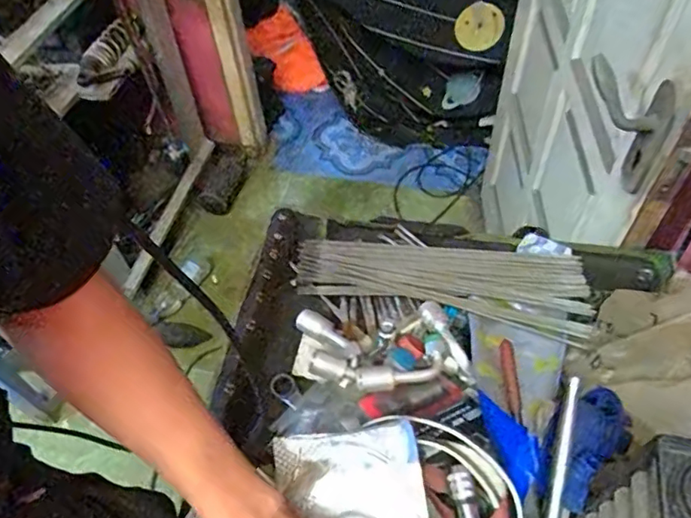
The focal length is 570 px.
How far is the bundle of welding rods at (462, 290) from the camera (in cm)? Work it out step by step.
Edge pixels: (298, 248), (590, 305)
Actual span ≈ 36.4 cm
Span in pixels = √((590 − 298)² + (305 − 248)²) = 298 px
Depth = focal length × actual span / span in pixels = 570 × 36.4 / 298 = 69.6 cm
